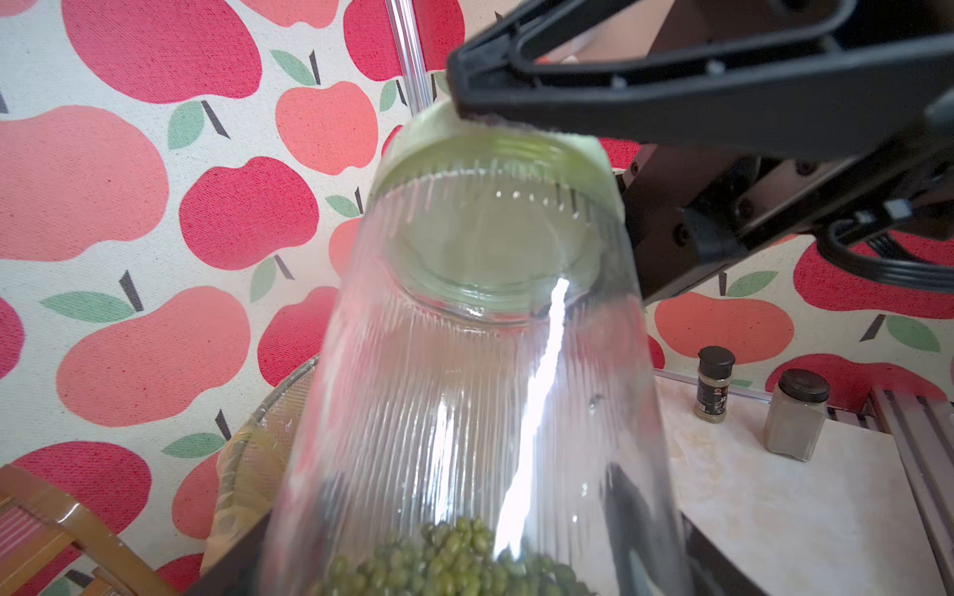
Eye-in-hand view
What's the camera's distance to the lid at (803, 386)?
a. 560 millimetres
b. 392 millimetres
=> b
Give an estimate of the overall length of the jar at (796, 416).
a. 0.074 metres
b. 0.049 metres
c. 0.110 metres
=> c
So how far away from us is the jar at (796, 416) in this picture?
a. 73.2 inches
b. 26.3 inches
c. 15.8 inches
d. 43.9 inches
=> c
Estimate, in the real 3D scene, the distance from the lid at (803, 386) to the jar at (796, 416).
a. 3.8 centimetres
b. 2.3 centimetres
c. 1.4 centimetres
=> a
